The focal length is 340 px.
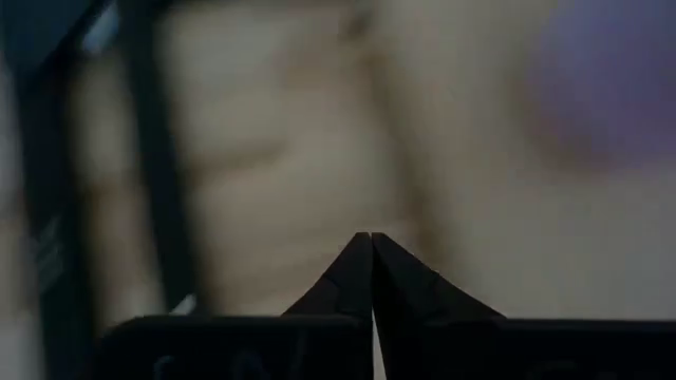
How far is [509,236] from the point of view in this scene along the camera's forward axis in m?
0.176

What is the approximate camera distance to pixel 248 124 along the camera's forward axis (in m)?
0.183

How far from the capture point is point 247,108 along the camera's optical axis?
0.606 ft

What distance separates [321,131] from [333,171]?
2.3 centimetres

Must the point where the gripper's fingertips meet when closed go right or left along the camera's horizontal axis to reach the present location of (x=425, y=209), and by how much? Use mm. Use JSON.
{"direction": "right", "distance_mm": 34}

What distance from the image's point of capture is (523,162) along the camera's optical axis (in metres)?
0.182

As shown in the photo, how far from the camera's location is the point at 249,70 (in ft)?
0.616

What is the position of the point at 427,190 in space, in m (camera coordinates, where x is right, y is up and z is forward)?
(0.045, 0.002, 0.179)

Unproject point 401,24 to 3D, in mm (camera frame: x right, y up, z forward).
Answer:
(35, 96, 193)

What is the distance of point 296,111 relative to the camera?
0.185m

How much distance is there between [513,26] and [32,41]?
0.828ft

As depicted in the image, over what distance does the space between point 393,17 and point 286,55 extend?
0.065 m

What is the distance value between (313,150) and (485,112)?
0.315 ft

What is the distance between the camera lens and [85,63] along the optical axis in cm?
17.7

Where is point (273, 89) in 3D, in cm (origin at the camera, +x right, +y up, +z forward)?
(-3.7, 5.7, 18.6)

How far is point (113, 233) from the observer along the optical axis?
16.6cm

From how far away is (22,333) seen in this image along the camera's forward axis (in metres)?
0.162

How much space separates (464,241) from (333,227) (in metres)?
0.068

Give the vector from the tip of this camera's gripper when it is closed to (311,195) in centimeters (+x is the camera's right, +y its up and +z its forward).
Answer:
(-2.5, 1.8, 6.8)

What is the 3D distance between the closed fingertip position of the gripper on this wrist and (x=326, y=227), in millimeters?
68

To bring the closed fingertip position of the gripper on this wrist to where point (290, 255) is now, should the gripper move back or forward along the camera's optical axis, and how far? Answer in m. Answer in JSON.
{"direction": "forward", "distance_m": 0.064}

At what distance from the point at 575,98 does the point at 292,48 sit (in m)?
0.160
